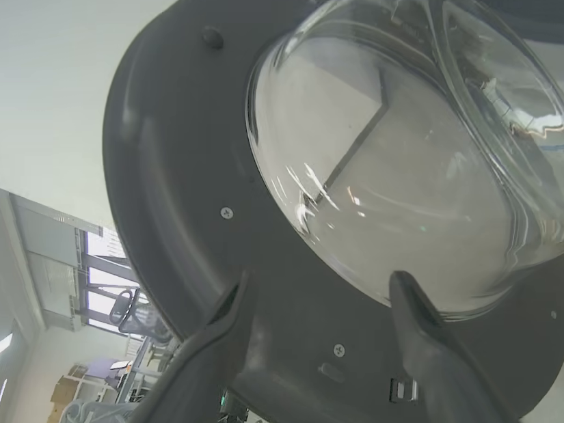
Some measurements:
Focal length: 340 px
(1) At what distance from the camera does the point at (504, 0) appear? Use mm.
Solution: 319 millimeters.
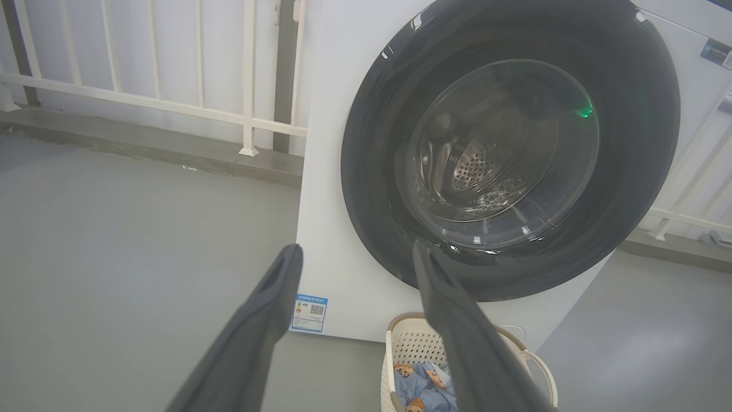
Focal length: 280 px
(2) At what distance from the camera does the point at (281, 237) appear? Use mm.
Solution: 862 millimeters.
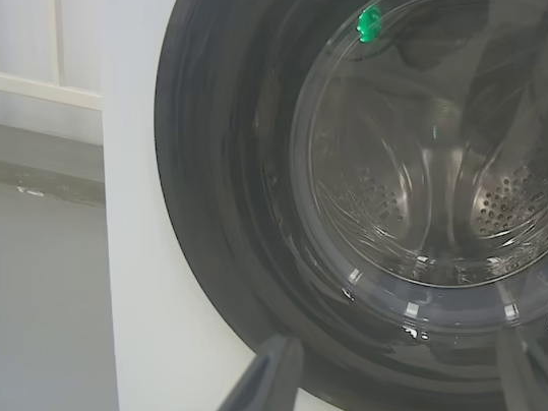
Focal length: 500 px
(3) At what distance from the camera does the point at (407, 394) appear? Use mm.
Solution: 431 millimeters.
